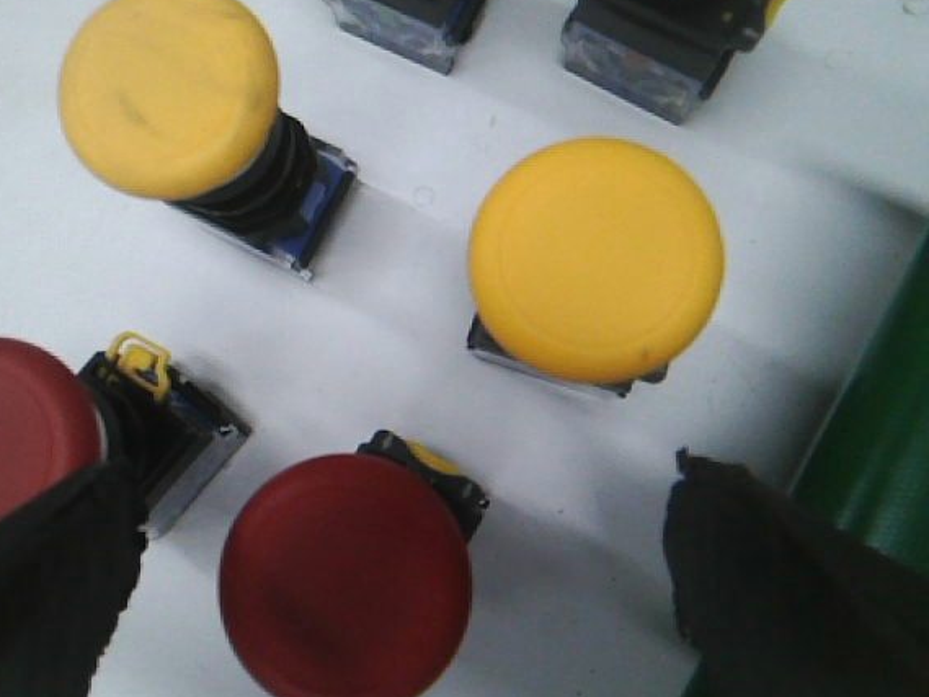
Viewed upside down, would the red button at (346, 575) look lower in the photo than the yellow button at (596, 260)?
no
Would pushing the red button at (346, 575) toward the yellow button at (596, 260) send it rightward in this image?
yes
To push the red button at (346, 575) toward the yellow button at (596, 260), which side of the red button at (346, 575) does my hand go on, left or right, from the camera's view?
left
